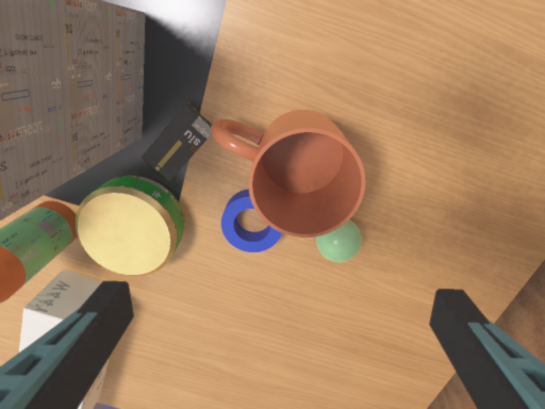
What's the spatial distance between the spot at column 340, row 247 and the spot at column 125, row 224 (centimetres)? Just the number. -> 18
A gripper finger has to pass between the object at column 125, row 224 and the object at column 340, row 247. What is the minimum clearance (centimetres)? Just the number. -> 12
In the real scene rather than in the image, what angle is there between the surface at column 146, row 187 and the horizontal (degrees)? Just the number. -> 89
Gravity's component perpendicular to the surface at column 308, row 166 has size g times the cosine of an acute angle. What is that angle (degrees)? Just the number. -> 0
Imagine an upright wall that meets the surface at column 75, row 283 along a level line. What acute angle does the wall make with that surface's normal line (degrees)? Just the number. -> 90
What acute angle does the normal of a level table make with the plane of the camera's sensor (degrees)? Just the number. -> 66
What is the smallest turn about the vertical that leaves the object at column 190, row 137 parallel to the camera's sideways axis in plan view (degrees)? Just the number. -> 46
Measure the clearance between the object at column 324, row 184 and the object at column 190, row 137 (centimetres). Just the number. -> 2
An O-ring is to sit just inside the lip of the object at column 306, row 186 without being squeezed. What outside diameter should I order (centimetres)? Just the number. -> 7
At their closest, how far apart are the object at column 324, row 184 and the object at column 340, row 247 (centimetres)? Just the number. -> 2
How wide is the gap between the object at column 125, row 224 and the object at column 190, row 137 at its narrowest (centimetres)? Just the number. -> 1
